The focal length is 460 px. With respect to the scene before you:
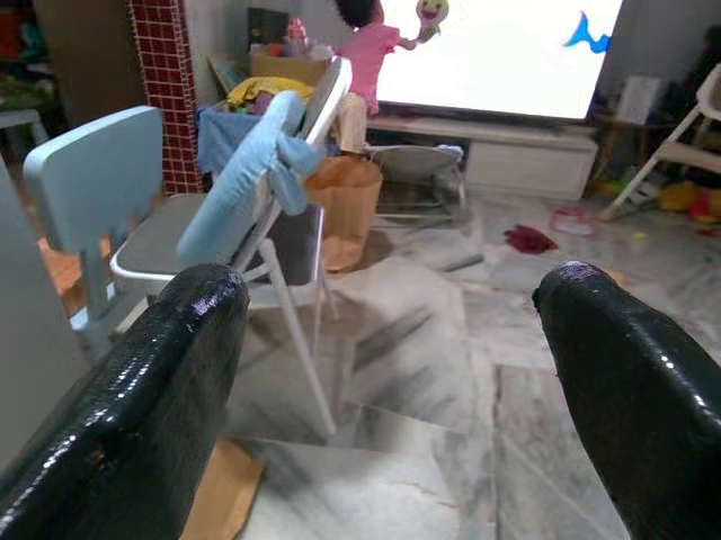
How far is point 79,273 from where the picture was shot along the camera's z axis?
91.8cm

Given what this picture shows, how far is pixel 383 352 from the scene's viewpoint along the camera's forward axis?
1.280m

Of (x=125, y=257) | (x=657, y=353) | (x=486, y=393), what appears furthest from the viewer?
(x=486, y=393)

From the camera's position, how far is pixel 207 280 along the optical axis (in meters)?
0.088

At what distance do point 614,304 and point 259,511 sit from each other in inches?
38.20

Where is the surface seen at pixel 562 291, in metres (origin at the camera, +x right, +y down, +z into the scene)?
(0.040, 0.006, 0.091)

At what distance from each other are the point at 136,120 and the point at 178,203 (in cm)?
22.2

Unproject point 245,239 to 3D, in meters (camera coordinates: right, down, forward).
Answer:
(-0.190, -0.041, 0.747)

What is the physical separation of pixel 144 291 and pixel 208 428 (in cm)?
85.5

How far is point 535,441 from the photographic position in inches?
41.46

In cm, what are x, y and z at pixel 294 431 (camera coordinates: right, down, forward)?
(-15.3, 38.4, 104.4)

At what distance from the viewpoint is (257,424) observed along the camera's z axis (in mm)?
1058

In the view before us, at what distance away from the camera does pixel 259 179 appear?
0.680m

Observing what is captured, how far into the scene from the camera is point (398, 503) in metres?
0.913

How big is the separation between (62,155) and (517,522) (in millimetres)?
1047

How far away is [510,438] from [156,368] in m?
1.133

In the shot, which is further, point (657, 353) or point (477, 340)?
point (477, 340)

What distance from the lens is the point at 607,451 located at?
7.7 centimetres

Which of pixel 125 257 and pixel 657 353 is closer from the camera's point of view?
pixel 657 353

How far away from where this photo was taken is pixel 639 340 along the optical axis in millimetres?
70

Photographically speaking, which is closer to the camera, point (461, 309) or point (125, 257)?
point (125, 257)

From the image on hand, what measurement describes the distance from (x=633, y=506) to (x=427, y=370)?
1.192 meters

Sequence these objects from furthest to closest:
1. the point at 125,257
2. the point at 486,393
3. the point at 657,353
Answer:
the point at 486,393 → the point at 125,257 → the point at 657,353
